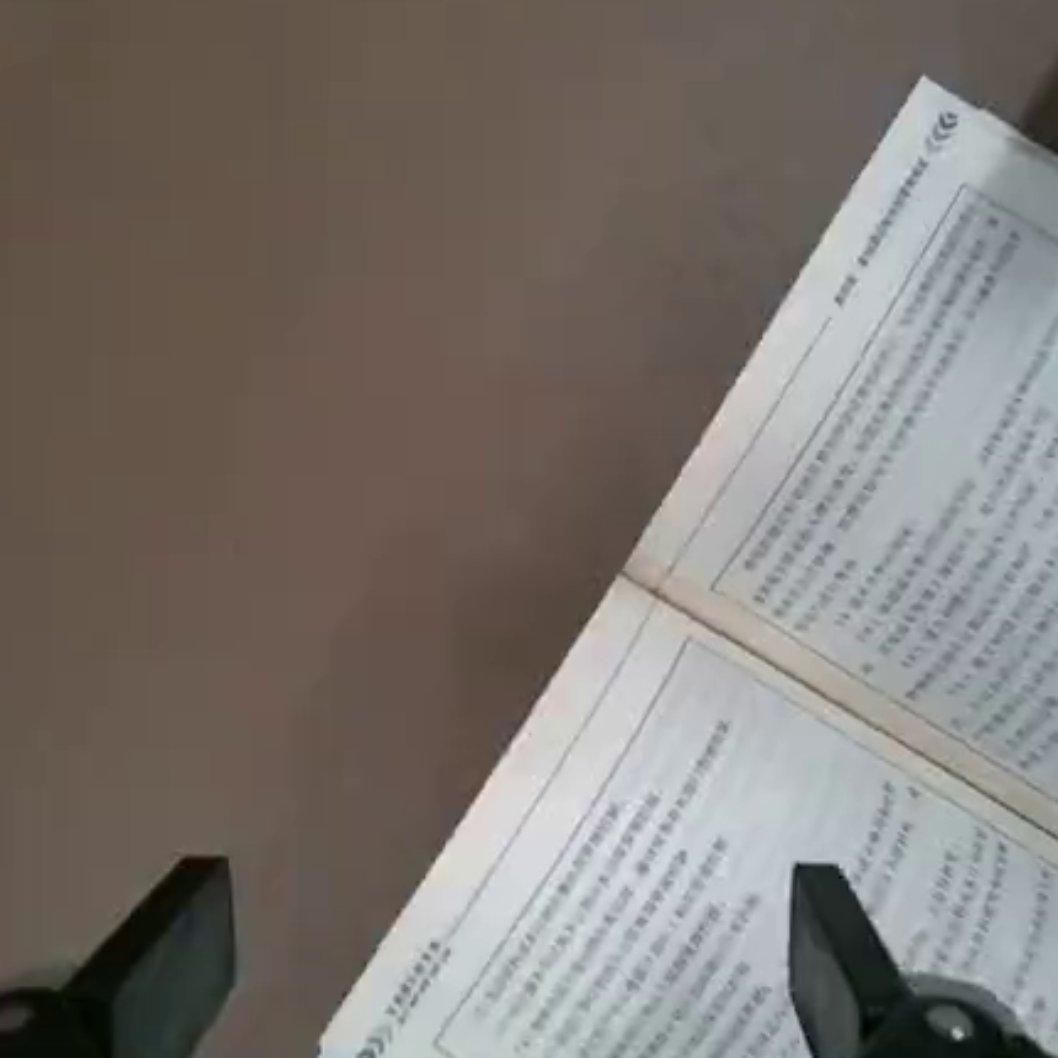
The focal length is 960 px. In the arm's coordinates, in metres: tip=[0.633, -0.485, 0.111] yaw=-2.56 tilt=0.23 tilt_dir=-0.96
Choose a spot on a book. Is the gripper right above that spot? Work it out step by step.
Book: at (970, 626)
Going straight down, the gripper lands at: (539, 812)
Offset right in the image ≈ 0.112 m
Offset up in the image ≈ 0.045 m
Image right, in the arm's axes = (cos(yaw), sin(yaw)) = (cos(-2.56), sin(-2.56)) = (-0.836, -0.549)
Image up, in the arm's axes = (-sin(yaw), cos(yaw)) = (0.549, -0.836)
Move = offset right · image right + offset up · image up = 0.112 · (-0.836, -0.549) + 0.045 · (0.549, -0.836) = (-0.069, -0.099) m
Goal = tip + move = (0.633, -0.485) + (-0.069, -0.099) = (0.564, -0.584) m
Length of the move = √((-0.069)² + (-0.099)²) = 0.121 m
Lined up (within 0.02 m)? 0.121 ≥ 0.02, so no
